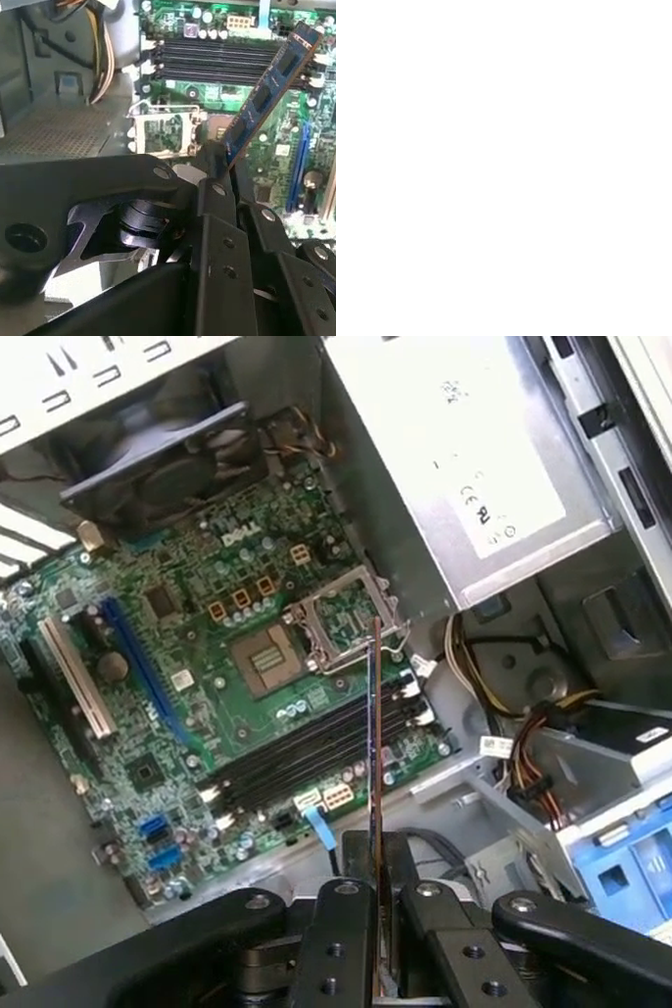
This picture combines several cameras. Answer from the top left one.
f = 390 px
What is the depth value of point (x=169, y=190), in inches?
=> 4.4 in
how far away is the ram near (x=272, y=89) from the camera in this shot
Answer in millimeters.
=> 140 mm
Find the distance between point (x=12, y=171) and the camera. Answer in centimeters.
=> 8.5 cm
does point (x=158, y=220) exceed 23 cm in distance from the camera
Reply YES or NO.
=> NO
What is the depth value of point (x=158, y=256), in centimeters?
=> 11.2 cm
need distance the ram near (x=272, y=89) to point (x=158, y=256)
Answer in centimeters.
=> 7.4 cm
